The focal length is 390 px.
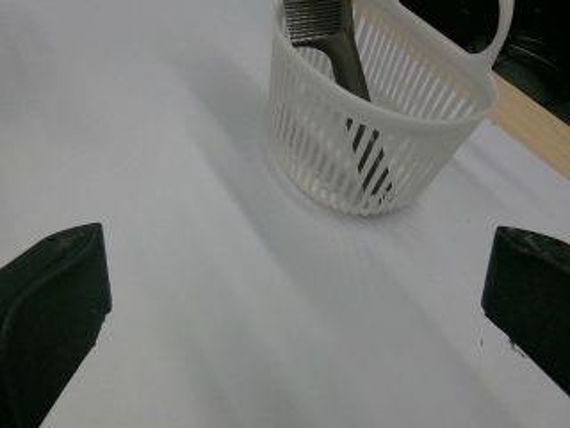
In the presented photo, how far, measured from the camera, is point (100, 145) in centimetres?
27.5

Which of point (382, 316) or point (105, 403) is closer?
point (105, 403)

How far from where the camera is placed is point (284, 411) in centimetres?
19.3

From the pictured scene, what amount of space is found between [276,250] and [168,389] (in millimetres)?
100

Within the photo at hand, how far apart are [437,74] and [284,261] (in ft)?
0.49

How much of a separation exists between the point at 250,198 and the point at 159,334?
0.10m

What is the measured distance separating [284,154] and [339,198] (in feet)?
0.16

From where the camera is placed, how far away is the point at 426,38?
0.808ft

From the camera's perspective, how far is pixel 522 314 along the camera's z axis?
0.249ft

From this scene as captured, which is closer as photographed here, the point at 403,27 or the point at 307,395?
the point at 307,395

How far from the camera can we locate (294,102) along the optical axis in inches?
8.71

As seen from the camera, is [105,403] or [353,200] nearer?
[105,403]

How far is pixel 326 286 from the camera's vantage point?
0.773 ft

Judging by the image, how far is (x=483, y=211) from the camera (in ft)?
0.93

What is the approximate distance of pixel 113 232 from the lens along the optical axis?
23.6 centimetres

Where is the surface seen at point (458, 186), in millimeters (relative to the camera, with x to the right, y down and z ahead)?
(129, -21, 295)

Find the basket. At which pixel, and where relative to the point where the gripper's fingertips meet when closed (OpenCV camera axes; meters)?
(374, 116), offset (0.041, -0.053, 0.076)

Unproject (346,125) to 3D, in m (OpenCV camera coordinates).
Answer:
(0.031, -0.045, 0.202)
